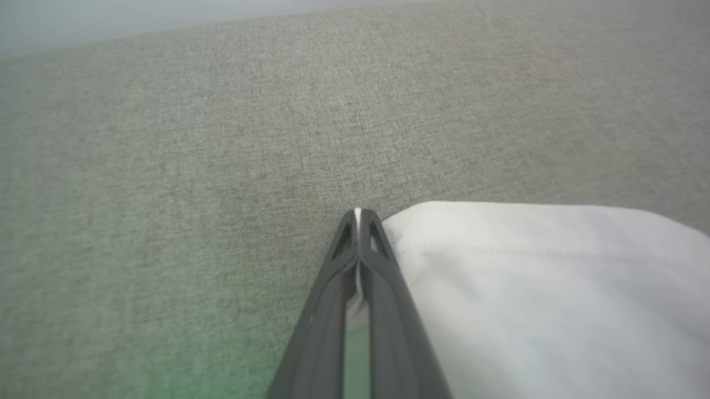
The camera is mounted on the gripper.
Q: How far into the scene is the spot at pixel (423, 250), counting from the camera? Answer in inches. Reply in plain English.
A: The spot at pixel (423, 250) has a depth from the camera of 3.6 inches.
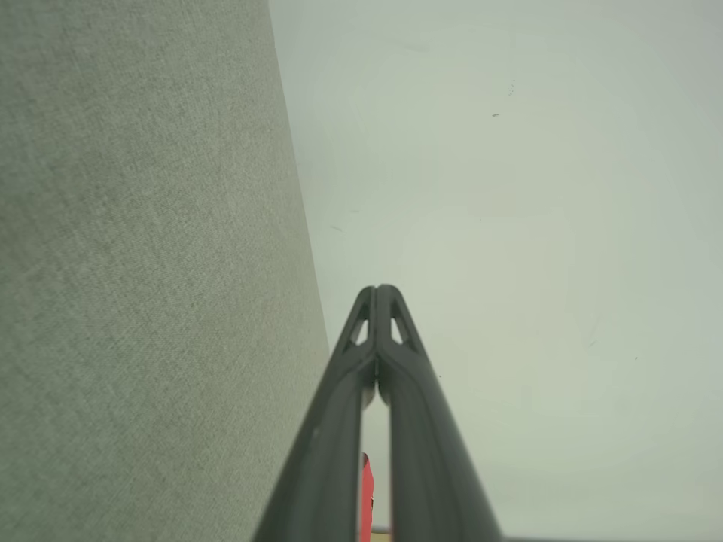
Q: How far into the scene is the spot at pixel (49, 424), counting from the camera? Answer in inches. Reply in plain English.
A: The spot at pixel (49, 424) has a depth from the camera of 5.2 inches.
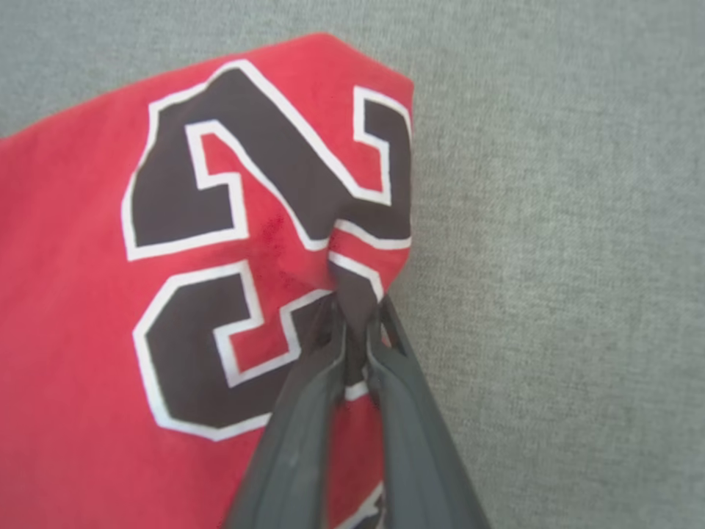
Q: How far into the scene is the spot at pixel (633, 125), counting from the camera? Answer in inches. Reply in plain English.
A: The spot at pixel (633, 125) has a depth from the camera of 4.3 inches.
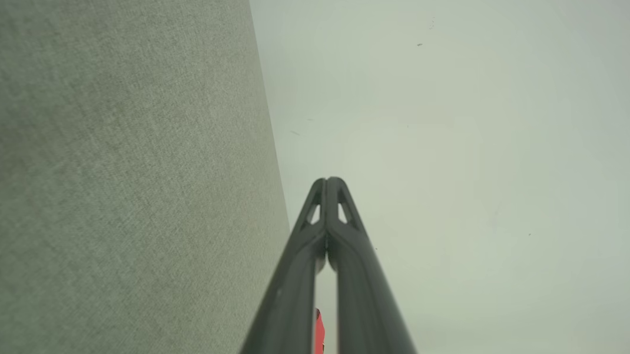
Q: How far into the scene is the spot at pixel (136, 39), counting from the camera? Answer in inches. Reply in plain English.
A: The spot at pixel (136, 39) has a depth from the camera of 6.8 inches.
